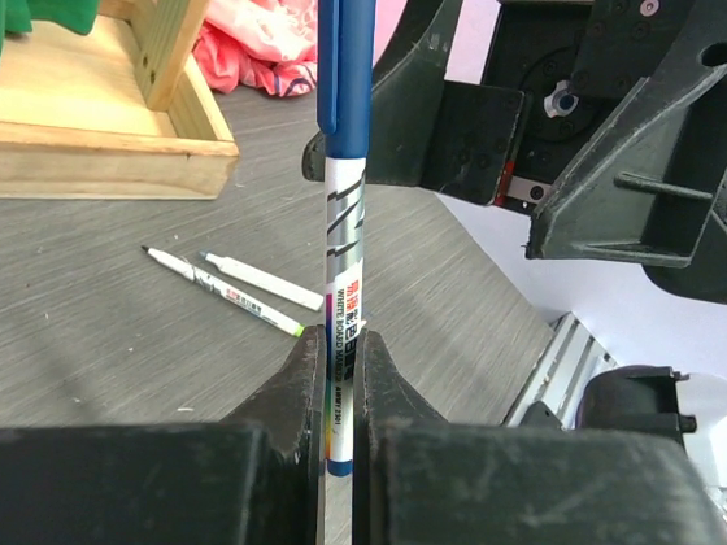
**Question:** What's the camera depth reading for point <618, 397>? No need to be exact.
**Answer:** About 37 centimeters.

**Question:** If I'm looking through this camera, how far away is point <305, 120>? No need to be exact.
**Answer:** About 58 centimeters.

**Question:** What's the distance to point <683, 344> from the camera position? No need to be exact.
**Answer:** About 64 centimeters.

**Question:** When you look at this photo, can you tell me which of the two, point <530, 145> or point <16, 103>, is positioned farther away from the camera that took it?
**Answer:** Point <16, 103>.

